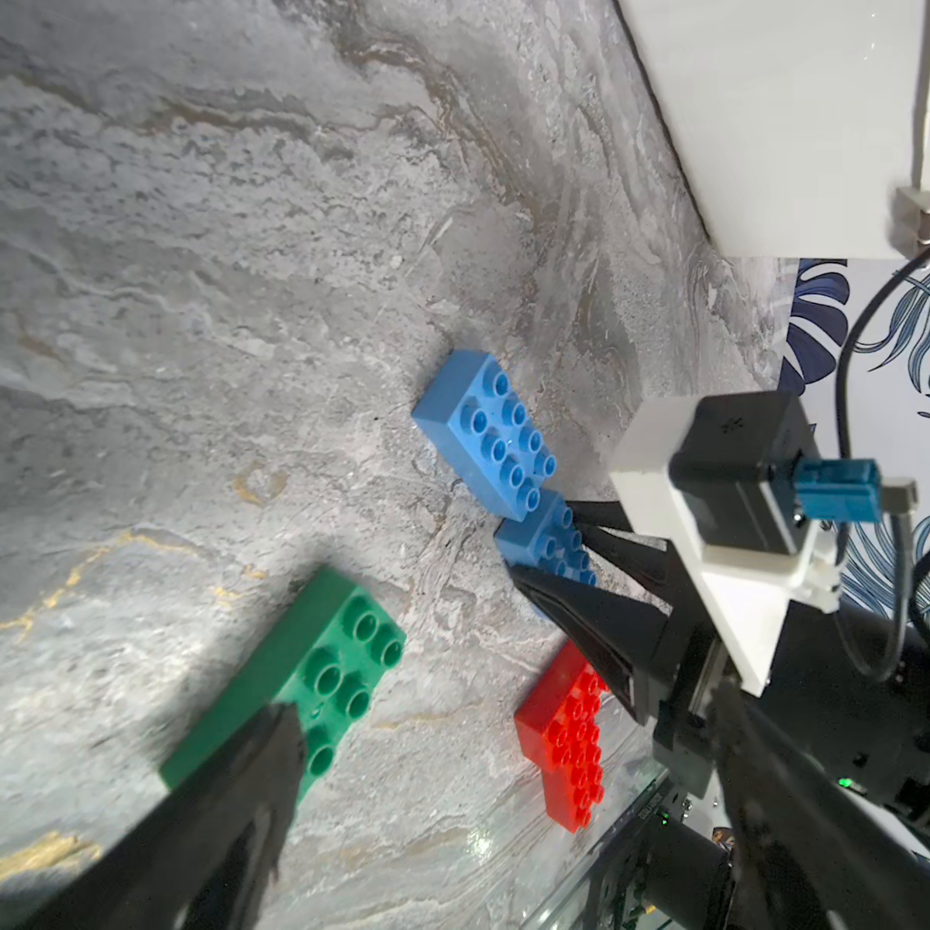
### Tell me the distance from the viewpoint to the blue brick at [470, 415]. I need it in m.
About 0.180 metres.

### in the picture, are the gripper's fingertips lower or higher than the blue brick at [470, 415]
The gripper's fingertips are lower in the picture.

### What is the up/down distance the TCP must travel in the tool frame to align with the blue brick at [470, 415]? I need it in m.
That's 0.014 metres up, gripper frame.

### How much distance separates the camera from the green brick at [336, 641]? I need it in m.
Maybe 0.152 metres.

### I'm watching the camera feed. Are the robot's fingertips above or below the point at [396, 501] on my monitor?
The robot's fingertips appear below the point at [396, 501] in the photo.

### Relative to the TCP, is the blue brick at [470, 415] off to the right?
No

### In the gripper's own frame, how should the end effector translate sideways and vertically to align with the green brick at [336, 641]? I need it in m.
Move 0.050 metres to the left and 0.030 metres down.

